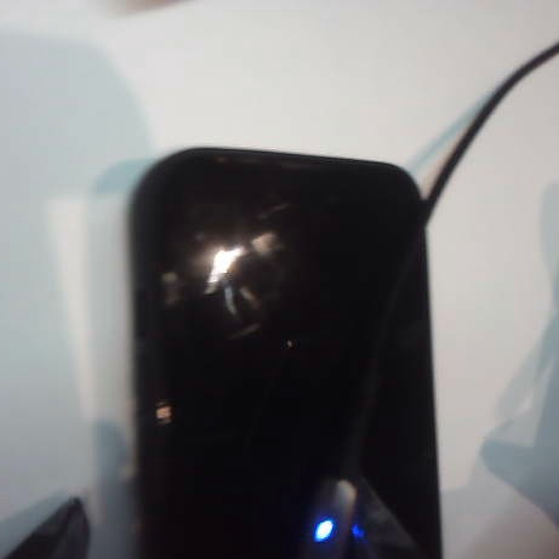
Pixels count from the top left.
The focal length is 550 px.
The end effector points straight at the phone at (274, 341) after shifting 0.9 cm right and 1.3 cm up.
The distance from the camera to the phone at (274, 341) is 11.8 cm.
